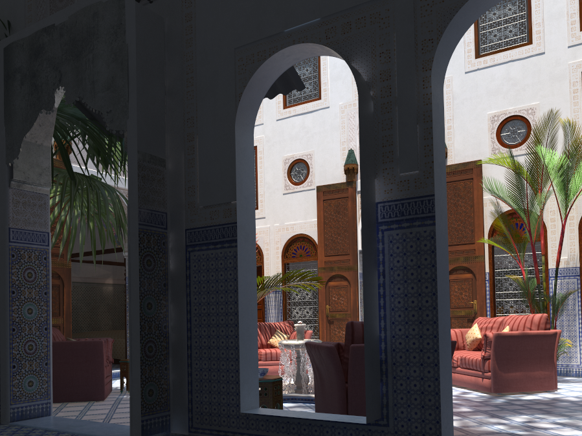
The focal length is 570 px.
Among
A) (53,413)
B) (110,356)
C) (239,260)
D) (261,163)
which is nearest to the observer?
(239,260)

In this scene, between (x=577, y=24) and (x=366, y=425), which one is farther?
(x=577, y=24)

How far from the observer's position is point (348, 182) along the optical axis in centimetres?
779

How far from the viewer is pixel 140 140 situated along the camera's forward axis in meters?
3.09

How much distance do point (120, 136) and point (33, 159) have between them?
936mm

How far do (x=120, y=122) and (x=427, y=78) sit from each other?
1.57 metres

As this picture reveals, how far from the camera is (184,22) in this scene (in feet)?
10.8

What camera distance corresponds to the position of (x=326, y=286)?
7725 mm

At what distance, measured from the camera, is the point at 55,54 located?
3.42m

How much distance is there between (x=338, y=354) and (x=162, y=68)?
194 cm

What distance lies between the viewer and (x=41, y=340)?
358 cm

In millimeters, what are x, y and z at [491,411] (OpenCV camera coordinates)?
(1430, 1370, 3879)

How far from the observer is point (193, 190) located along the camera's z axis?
3.10m

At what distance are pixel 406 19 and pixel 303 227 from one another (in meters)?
5.72

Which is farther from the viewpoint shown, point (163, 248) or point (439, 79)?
point (163, 248)

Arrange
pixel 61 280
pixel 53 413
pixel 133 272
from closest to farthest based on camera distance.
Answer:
pixel 133 272 < pixel 53 413 < pixel 61 280

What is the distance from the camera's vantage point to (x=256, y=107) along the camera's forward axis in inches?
114

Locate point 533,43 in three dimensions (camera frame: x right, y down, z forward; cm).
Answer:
(275, -196, 682)

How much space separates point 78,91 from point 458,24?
205 cm

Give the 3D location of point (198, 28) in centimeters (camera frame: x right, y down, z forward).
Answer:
(-49, -100, 321)

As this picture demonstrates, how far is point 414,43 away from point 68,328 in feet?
17.0

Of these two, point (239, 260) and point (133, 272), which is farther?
point (133, 272)

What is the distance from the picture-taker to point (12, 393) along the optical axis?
336cm
